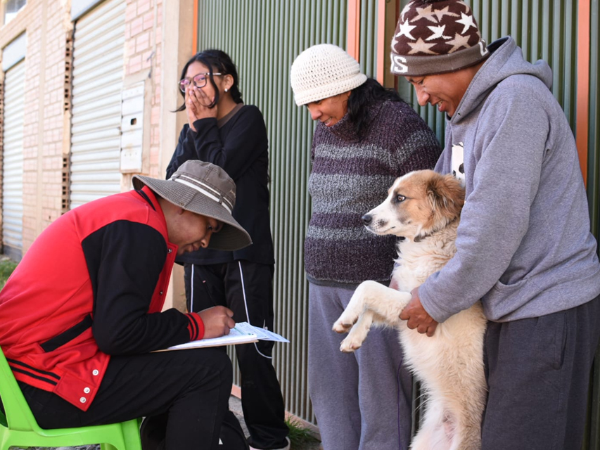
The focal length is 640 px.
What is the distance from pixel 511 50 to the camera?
1.97m

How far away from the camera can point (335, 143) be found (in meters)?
2.75

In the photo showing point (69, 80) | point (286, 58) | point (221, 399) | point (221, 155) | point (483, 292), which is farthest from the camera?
point (69, 80)

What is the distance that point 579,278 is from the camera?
172 cm

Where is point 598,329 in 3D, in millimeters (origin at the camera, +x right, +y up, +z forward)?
(839, -293, 1806)

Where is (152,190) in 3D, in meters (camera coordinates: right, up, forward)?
(-0.53, 0.12, 2.31)

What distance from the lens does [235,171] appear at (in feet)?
10.7

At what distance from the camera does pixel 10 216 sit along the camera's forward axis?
505 inches

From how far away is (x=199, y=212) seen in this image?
2266mm

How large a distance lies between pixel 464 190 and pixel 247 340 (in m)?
0.94

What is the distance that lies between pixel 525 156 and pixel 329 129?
1.19m

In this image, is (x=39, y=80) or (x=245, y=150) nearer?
(x=245, y=150)

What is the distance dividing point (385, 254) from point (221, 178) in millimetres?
761

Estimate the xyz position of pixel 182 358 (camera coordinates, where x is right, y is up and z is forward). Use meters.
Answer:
(-0.39, -0.45, 2.13)

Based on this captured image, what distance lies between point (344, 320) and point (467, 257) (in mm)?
601

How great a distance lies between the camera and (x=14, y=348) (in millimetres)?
2010

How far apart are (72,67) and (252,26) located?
545cm

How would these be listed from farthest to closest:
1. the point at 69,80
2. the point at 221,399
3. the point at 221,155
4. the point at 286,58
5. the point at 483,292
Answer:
the point at 69,80
the point at 286,58
the point at 221,155
the point at 221,399
the point at 483,292

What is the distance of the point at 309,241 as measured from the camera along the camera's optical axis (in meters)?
2.82

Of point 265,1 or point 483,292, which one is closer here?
point 483,292

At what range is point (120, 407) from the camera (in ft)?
6.77

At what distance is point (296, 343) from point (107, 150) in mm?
4476

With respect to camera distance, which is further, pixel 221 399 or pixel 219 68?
pixel 219 68
